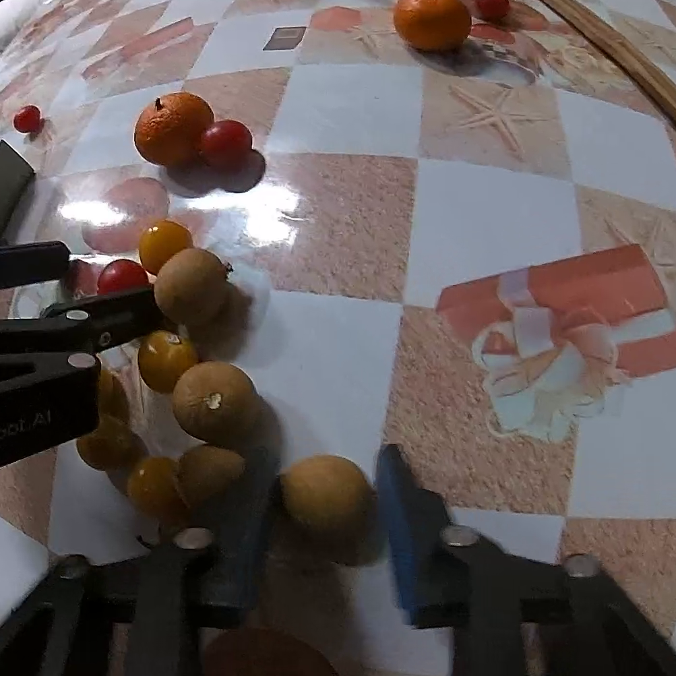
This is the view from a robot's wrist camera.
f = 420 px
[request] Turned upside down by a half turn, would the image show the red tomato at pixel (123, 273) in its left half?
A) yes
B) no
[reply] B
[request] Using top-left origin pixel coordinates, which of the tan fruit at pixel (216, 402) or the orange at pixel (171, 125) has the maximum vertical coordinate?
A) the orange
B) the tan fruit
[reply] B
